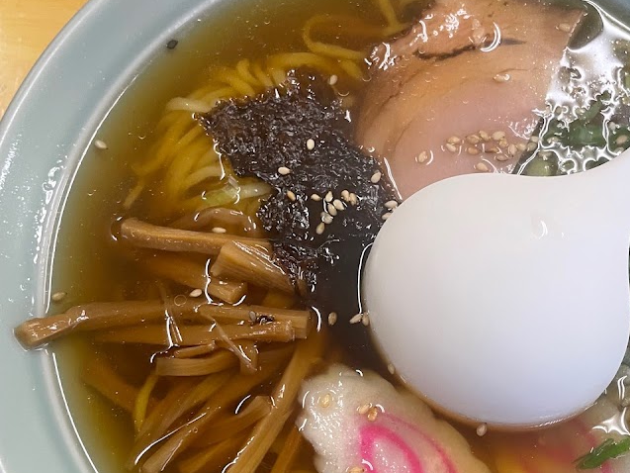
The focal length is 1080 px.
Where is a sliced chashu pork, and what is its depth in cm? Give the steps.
Location: (462, 86)
Edges: (380, 157), (555, 4)
Apparent size = sqrt((555 - 380)**2 + (157 - 4)**2) = 232 px
Actual size ~ 6.5 cm
Distance = focal length * actual size / apparent size = 1080 * 6.5 / 232 = 30.3 cm
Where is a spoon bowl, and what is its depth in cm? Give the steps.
Location: (504, 294)
Edges: (374, 331), (627, 258)
Apparent size = sqrt((627 - 374)**2 + (331 - 258)**2) = 263 px
Actual size ~ 6.5 cm
Distance = focal length * actual size / apparent size = 1080 * 6.5 / 263 = 26.7 cm
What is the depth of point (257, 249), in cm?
28.3
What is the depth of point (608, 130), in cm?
29.6
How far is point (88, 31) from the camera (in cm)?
26.4
